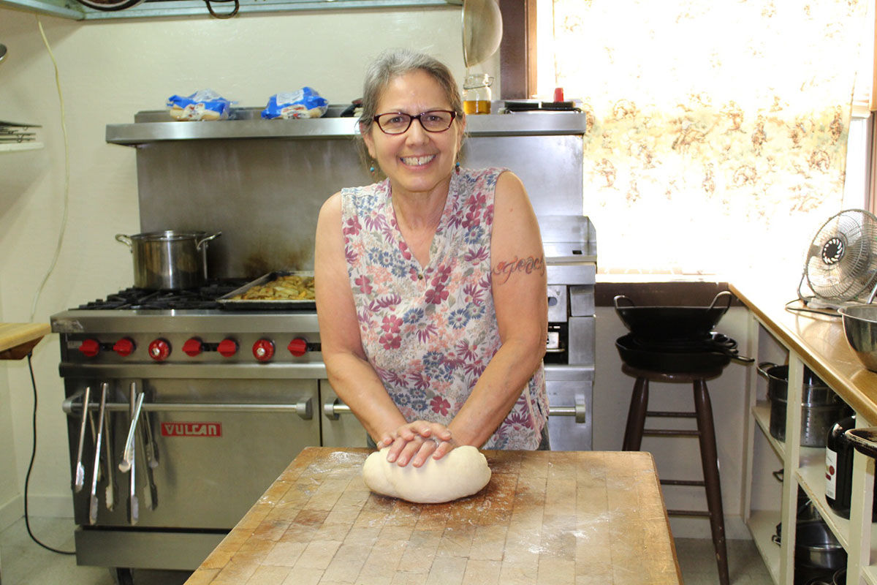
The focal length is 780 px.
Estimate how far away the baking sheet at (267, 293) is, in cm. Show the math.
Edges: (216, 300), (314, 297)
Real span ≈ 28.9 cm
Span in pixels = sqrt((314 - 216)^2 + (300 - 297)^2) = 98 px
Depth = focal length * real span / span in pixels = 780 * 28.9 / 98 = 230.0 cm
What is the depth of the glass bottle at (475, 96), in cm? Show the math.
Edges: (477, 73), (477, 114)
Real span ≈ 13.4 cm
Span in pixels = 114 - 73 = 41 px
Depth = focal length * real span / span in pixels = 780 * 13.4 / 41 = 254.9 cm
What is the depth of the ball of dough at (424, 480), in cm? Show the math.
Edges: (362, 476), (491, 472)
Real span ≈ 20.1 cm
Span in pixels = sqrt((491 - 362)^2 + (476 - 472)^2) = 129 px
Depth = focal length * real span / span in pixels = 780 * 20.1 / 129 = 121.5 cm
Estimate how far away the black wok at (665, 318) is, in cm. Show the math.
Edges: (614, 309), (731, 304)
Real span ≈ 36.0 cm
Span in pixels = sqrt((731 - 614)^2 + (309 - 304)^2) = 117 px
Depth = focal length * real span / span in pixels = 780 * 36.0 / 117 = 240.0 cm
